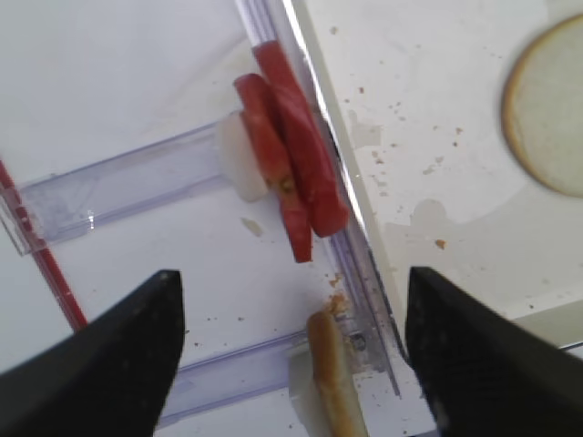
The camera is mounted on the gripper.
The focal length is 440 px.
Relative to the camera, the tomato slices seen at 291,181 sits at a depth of 198 mm.
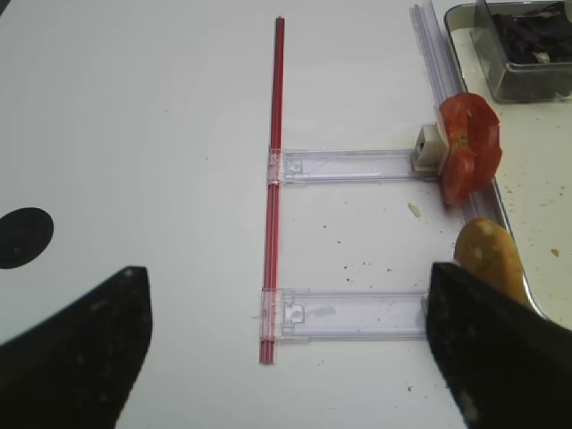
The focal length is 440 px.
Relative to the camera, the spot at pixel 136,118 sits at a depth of 455 mm.
